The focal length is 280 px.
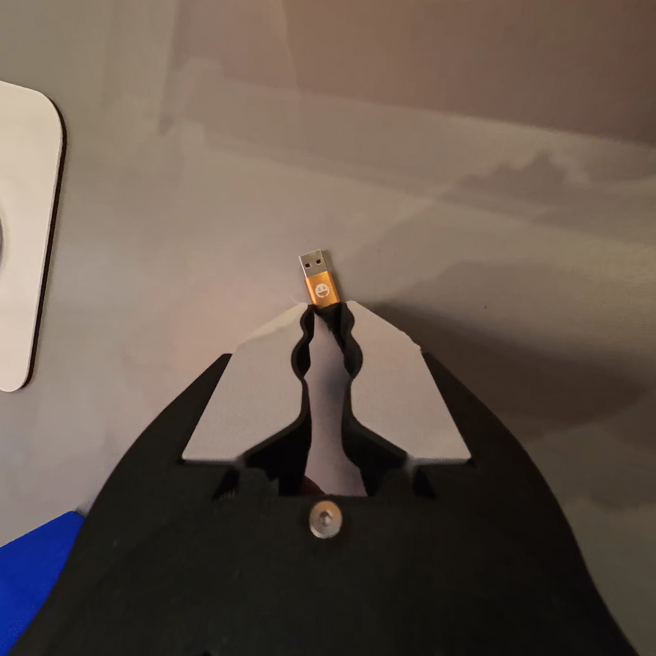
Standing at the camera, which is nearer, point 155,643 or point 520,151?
point 155,643

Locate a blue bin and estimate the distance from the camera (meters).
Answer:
(32, 568), 0.176 meters

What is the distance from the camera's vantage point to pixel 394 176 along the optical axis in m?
0.133

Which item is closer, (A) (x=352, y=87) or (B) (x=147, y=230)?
(A) (x=352, y=87)

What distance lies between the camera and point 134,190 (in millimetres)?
176

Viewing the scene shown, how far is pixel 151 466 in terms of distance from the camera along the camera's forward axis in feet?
0.200

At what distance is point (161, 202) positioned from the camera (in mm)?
171

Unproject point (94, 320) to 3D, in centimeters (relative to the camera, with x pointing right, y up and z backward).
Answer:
(-16.6, 0.5, -19.6)

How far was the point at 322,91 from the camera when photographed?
0.453 ft

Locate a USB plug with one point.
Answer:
(319,280)

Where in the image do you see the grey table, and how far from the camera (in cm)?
(461, 248), 12.8 cm

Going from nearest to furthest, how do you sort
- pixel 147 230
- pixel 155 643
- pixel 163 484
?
pixel 155 643 → pixel 163 484 → pixel 147 230

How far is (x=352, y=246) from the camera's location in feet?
0.465

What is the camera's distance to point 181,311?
6.88 inches

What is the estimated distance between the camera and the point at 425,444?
0.215 feet

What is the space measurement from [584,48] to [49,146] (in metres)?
0.302

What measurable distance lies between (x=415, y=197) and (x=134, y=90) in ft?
0.604

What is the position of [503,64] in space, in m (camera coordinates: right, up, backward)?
(0.074, 0.111, -0.116)

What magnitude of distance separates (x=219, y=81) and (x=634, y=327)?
0.234 m

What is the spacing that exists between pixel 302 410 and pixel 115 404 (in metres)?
0.195
